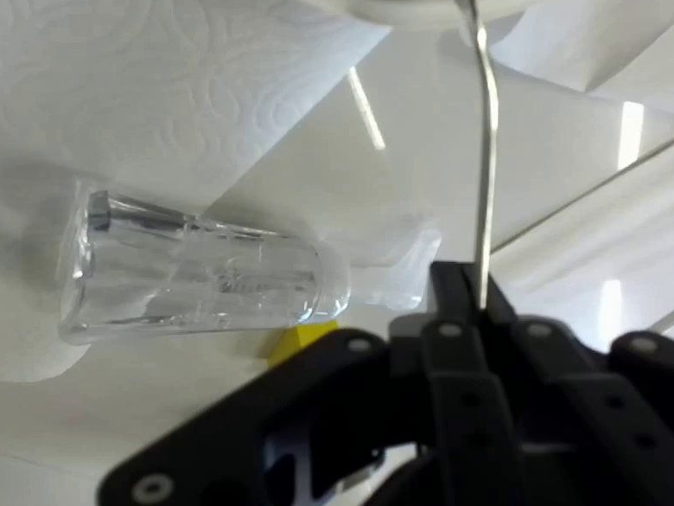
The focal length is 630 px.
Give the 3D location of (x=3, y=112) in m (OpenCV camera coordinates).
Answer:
(-0.113, -0.048, 0.215)

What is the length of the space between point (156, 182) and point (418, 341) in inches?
6.71

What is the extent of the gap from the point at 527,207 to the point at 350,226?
0.342ft

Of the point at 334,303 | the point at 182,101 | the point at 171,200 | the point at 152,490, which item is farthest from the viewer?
the point at 334,303

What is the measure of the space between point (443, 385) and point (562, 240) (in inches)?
12.60

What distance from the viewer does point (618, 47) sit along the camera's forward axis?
0.259 m

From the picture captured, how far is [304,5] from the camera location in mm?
185

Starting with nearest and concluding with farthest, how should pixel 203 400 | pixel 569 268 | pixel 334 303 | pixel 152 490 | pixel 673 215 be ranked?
pixel 152 490, pixel 334 303, pixel 673 215, pixel 569 268, pixel 203 400

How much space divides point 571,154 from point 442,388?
0.259 metres

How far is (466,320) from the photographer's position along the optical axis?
0.439 ft

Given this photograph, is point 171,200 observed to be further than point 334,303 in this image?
No

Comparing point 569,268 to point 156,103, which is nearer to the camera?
point 156,103

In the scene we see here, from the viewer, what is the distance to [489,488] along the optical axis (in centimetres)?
7.8

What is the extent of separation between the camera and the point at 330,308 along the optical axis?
31.6 cm

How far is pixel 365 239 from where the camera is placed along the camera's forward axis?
1.137 feet

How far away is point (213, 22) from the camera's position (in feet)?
0.621

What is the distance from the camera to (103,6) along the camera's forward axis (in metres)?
0.184

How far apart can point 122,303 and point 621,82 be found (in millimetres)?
238

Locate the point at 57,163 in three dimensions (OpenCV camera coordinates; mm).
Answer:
(-108, -34, 245)

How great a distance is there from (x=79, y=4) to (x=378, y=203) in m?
0.177

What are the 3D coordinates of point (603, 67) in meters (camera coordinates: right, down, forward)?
(0.114, -0.079, 0.267)

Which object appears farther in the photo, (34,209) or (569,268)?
(569,268)

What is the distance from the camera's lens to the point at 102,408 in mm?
452
